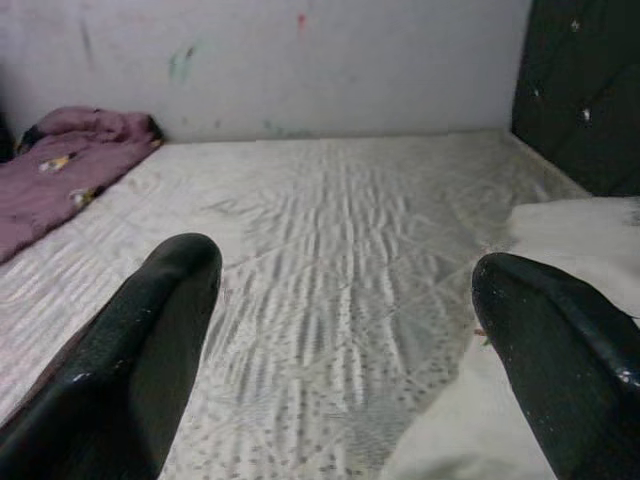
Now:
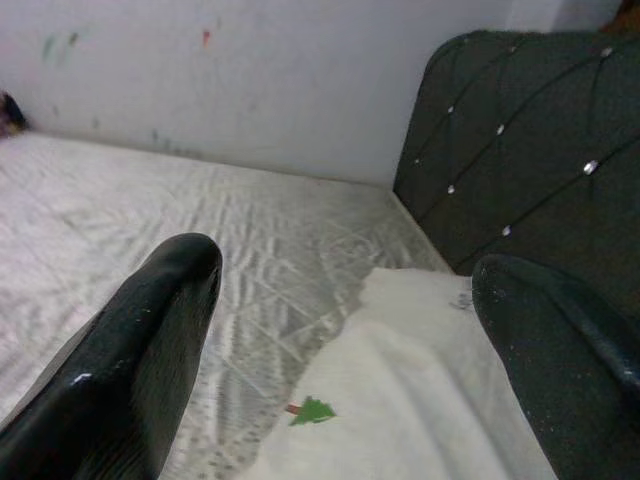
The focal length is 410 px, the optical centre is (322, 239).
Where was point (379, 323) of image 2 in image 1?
[546, 249]
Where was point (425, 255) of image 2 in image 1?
[563, 189]
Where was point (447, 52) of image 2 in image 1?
out of view
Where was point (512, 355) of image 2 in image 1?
on the gripper
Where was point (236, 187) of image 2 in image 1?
[352, 157]
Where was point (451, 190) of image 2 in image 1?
[586, 115]
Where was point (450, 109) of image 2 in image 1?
[575, 25]
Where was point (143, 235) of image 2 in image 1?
[285, 211]
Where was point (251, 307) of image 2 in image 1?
[400, 260]
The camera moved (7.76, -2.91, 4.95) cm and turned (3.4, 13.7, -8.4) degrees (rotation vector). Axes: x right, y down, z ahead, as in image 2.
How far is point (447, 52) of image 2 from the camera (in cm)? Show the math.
Match in image 1: out of view, so can't triangulate
Depth by eye ~ 118.4 cm
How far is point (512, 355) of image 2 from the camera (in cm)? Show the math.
Match in image 1: it moves with the camera, so can't triangulate
Depth by eye ~ 8.8 cm
